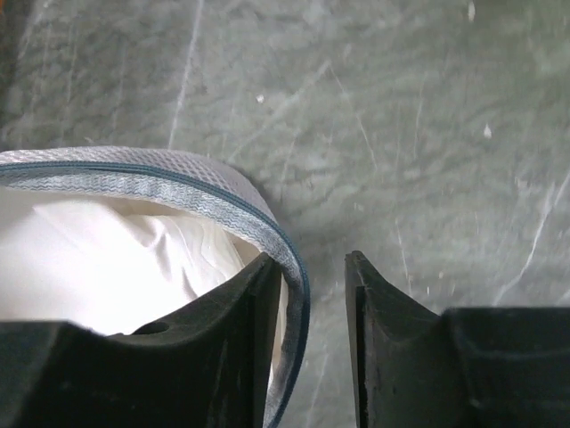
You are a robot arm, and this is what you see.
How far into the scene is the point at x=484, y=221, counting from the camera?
216 millimetres
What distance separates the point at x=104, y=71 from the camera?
255 millimetres
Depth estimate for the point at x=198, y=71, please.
242 millimetres
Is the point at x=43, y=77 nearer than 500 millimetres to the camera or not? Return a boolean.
True
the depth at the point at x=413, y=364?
47 millimetres
